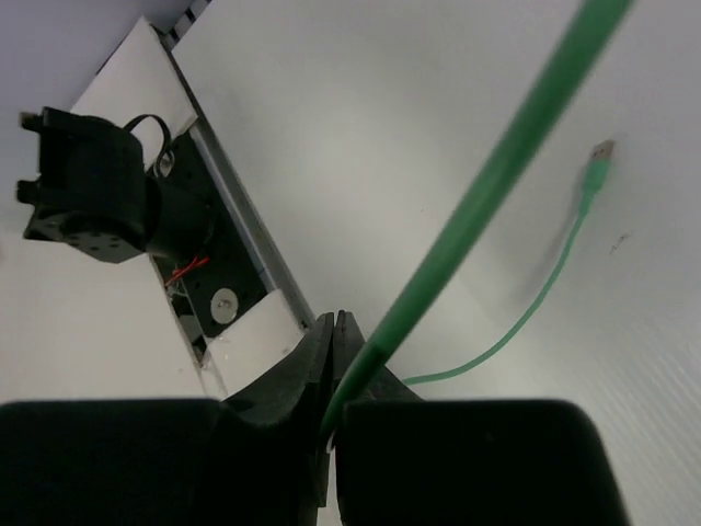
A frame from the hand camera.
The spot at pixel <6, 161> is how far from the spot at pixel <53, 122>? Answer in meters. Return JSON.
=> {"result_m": 0.400}
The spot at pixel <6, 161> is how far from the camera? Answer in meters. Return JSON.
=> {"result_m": 0.552}
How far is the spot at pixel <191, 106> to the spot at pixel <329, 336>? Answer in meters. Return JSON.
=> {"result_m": 0.386}
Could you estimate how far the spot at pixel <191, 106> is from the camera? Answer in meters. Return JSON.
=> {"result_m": 0.424}
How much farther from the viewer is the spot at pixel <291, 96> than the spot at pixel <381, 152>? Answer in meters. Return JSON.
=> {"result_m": 0.052}
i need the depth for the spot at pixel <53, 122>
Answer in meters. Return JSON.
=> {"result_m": 0.258}
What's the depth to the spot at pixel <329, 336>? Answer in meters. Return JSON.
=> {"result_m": 0.117}
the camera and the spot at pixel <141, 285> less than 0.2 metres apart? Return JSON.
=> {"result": false}
